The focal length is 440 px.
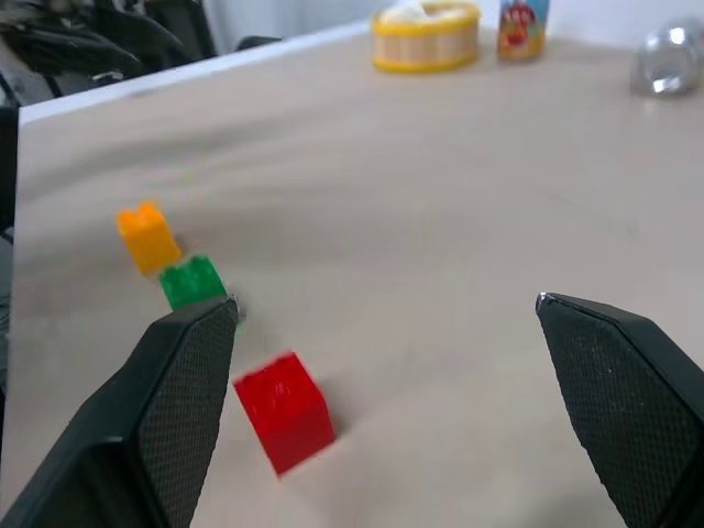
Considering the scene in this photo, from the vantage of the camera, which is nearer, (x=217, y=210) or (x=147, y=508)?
(x=147, y=508)

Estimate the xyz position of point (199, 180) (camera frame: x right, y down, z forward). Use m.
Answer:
(-0.141, -0.079, 0.422)

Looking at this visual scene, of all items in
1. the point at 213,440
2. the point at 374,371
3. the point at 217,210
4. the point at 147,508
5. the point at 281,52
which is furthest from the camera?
the point at 281,52

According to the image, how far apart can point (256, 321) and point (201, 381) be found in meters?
0.191

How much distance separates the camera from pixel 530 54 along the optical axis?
2.010ft

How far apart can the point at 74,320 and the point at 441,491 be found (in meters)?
0.254

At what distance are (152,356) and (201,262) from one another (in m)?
0.195

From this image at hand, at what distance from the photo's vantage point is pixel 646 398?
0.066m

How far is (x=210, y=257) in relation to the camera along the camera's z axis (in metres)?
0.321

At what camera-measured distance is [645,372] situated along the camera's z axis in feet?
0.217

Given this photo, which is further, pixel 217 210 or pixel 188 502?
pixel 217 210

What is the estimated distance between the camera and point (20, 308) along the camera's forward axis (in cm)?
30.6

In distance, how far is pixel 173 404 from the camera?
6.5cm

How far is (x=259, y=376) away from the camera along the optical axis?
17.8 cm

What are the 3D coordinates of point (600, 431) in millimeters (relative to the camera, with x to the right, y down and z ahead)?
(46, 31, 77)

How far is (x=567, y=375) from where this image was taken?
0.089m

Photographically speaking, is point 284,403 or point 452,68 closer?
point 284,403

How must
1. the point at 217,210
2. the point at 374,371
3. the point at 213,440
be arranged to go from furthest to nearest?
1. the point at 217,210
2. the point at 374,371
3. the point at 213,440

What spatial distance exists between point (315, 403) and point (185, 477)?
10.4 centimetres

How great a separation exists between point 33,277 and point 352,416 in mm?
283

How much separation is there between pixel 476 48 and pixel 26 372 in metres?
0.656

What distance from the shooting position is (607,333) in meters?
0.075

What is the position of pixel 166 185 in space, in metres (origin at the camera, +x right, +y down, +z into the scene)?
(-0.174, -0.075, 0.424)
